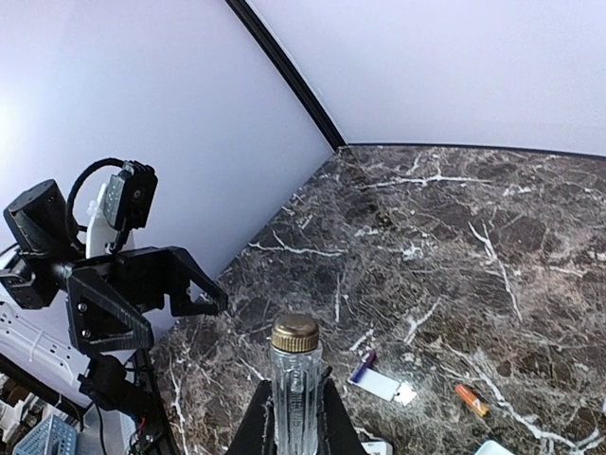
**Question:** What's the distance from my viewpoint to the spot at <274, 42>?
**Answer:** Around 711 millimeters.

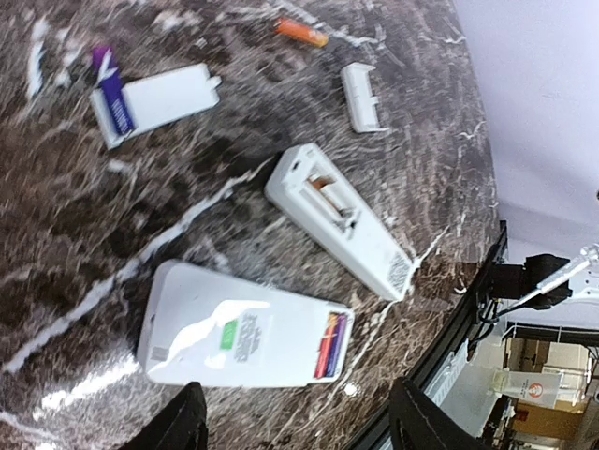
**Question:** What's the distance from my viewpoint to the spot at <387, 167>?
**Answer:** Around 267 millimeters.

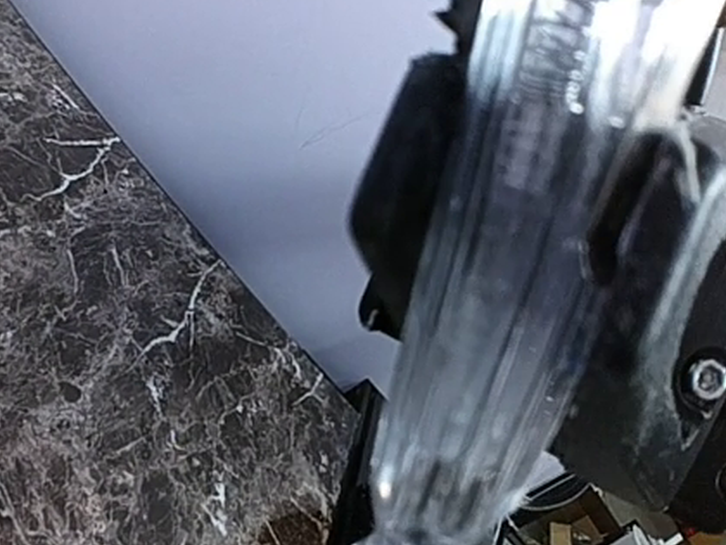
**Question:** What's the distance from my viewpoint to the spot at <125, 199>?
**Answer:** Around 535 millimeters.

